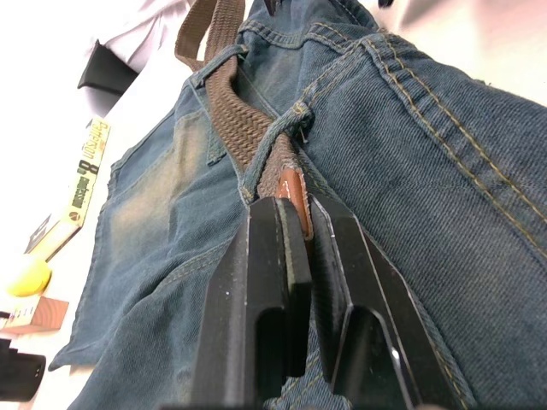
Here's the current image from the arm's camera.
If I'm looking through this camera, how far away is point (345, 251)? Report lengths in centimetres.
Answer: Somewhere near 7 cm.
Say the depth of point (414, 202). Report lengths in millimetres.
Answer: About 107 mm from the camera.
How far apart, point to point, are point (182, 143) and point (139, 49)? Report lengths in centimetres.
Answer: Around 62 cm, point to point.
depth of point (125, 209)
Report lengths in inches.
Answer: 15 in.
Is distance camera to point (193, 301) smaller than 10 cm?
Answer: nope
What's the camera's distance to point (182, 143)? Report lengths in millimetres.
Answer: It's 331 mm away.
